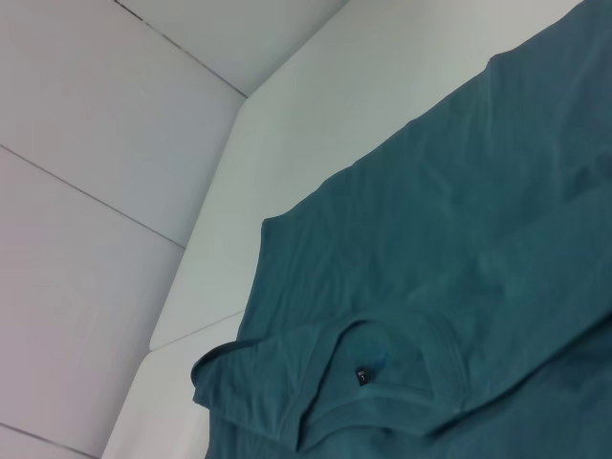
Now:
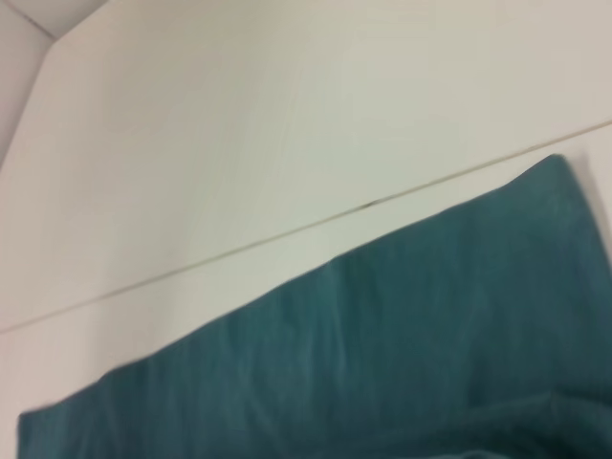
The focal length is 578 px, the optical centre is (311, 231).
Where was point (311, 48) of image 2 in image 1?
[468, 56]
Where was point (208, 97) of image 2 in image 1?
[375, 114]
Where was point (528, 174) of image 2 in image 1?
out of view
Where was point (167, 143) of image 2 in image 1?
[340, 158]
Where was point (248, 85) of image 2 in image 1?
[410, 98]
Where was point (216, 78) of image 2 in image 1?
[382, 97]
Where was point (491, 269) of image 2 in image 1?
out of view
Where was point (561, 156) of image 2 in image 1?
out of view
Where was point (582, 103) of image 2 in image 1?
out of view
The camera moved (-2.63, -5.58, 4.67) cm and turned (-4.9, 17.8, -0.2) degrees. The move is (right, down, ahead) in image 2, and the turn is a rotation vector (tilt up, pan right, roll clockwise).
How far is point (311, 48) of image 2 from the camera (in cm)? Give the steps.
In image 1: (468, 56)
Lens distortion: small
Without the rotation = (468, 56) rotated by (4.9, -17.8, 0.2) degrees = (287, 8)
Parallax in y = 8 − 48 = -40 px
Pixels from centre = 8 − 231 = -223 px
Depth = (focal length × move down − pixels from centre × move ahead) / parallax = (578 × (-5.58) − (-223) × 4.67) / (-40) = (-3225.24 − (-1041.41)) / (-40) = -2183.83 / (-40) = 54.6 cm
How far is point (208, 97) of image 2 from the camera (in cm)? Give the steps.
In image 1: (375, 114)
Lens distortion: small
Without the rotation = (375, 114) rotated by (4.9, -17.8, 0.2) degrees = (193, 59)
Parallax in y = 59 − 97 = -38 px
Pixels from centre = 59 − 231 = -172 px
Depth = (focal length × move down − pixels from centre × move ahead) / parallax = (578 × (-5.58) − (-172) × 4.67) / (-38) = (-3225.24 − (-803.24)) / (-38) = -2422 / (-38) = 63.7 cm
